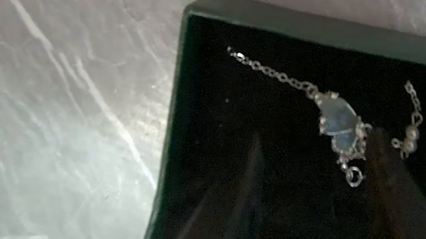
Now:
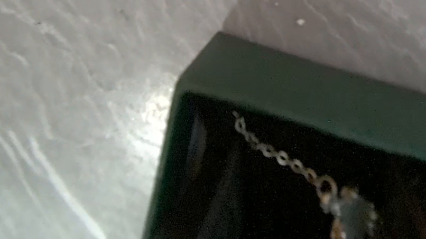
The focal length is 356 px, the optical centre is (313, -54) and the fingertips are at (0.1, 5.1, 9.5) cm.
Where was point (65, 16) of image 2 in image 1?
out of view
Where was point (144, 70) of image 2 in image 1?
[167, 5]
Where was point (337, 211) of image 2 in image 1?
[320, 105]
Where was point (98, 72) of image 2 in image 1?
[131, 5]
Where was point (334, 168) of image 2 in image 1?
[313, 78]
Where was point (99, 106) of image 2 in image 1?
[131, 33]
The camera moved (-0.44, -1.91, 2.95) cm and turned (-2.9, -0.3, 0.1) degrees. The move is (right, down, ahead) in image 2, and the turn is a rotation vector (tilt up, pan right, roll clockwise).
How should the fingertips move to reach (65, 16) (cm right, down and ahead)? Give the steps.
Match in image 1: out of view, so can't triangulate
Depth ≈ 9.7 cm
Right of the camera = (x - centre x) * depth / focal length = (65 - 313) * 9.7 / 356 = -6.8 cm
Down from the camera = (y - centre y) * depth / focal length = (16 - (-54)) * 9.7 / 356 = 1.9 cm
From the fingertips = (right, down, depth) - fingertips = (-6.8, 1.9, 9.7) - (0.1, 5.1, 9.5) = (-6.9, -3.2, 0.2) cm
Between the fingers? no
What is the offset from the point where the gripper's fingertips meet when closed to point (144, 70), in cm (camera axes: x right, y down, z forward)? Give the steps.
Match in image 1: (167, 5)
Lens distortion: small
Without the rotation = (167, 5) rotated by (2.9, 0.3, -0.1) degrees = (170, -13)
Disparity in y = -13 - 70 = -83 px
Pixels from centre = -13 - (-54) = 41 px
Depth = (focal length * move down - pixels from centre * move ahead) / disparity = (356 * (-1.91) - 41 * 2.95) / (-83) = (-679.96 - 120.95) / (-83) = -800.91 / (-83) = 9.6 cm
Right of the camera ≈ -4.6 cm
Down from the camera ≈ 3.2 cm
From the fingertips = (right, down, depth) - fingertips = (-4.6, 3.2, 9.6) - (0.1, 5.1, 9.5) = (-4.7, -1.9, 0.1) cm
Between the fingers? maybe
